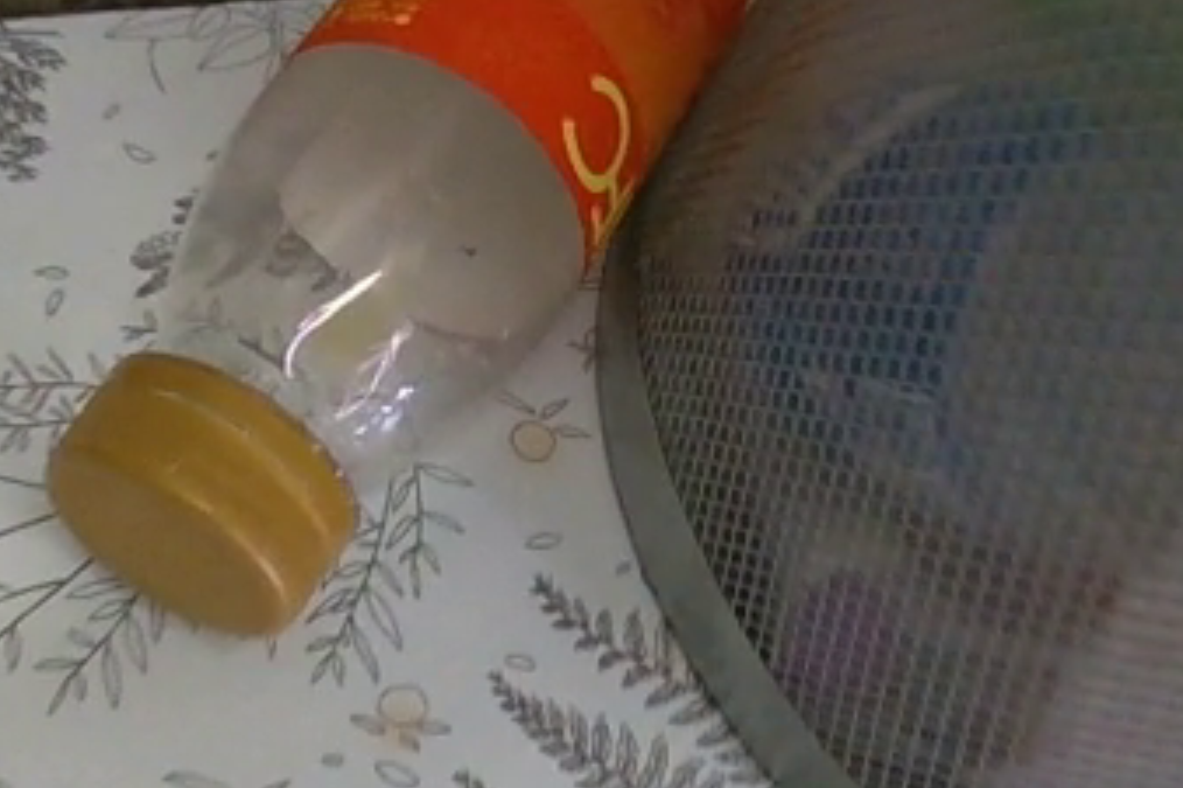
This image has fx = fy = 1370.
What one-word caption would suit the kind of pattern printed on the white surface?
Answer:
Botanical
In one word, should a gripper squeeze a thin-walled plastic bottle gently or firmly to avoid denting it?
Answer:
Gently
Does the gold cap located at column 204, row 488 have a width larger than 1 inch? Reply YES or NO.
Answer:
YES
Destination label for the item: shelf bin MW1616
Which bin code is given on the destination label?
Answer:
Bin MW1616
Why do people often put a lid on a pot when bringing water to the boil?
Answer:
A lid traps heat and steam, so the water boils sooner.
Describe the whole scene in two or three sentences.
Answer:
A clear plastic bottle with a gold cap and an orange-red label lies on a white surface printed with leaves and small plants. To its right is a rounded piece of mesh with a grey rim, and blurry patches of blue and purple show through it.
